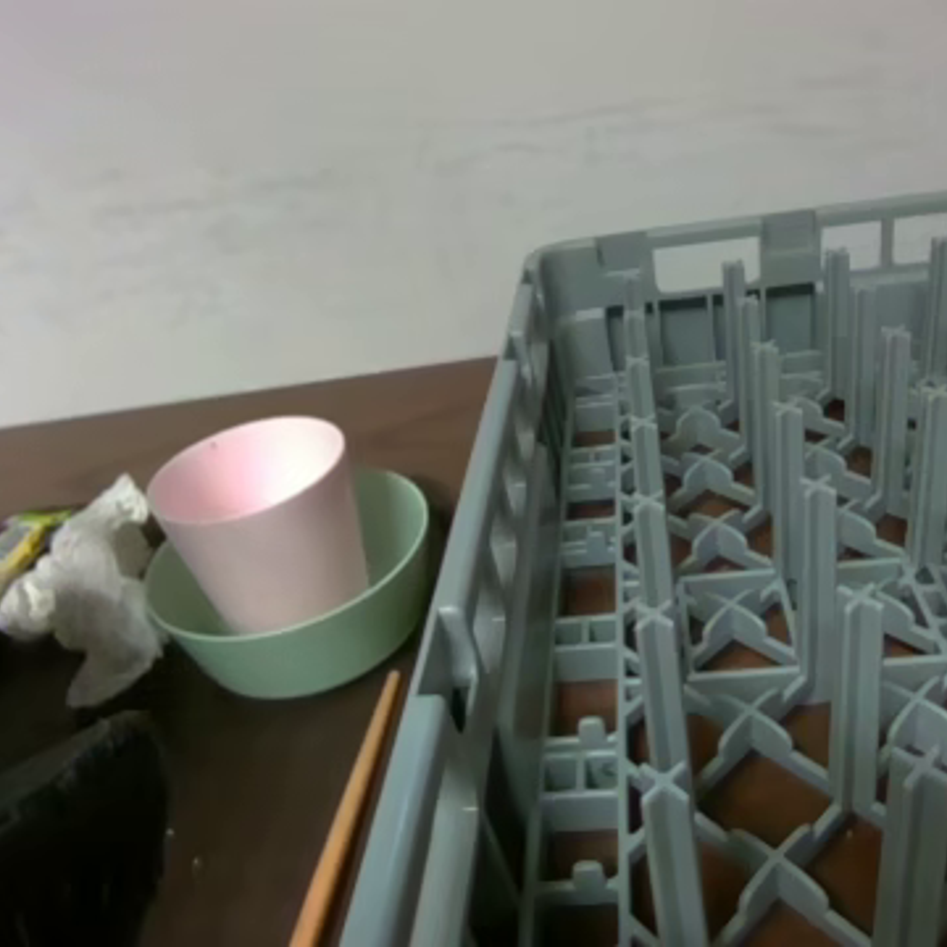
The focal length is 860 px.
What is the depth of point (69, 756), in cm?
8.0
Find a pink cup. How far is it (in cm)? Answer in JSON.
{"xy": [293, 516], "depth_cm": 30.4}
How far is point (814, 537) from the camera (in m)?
0.282
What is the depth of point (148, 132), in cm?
54.6
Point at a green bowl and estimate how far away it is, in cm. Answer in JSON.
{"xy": [303, 658], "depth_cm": 31.8}
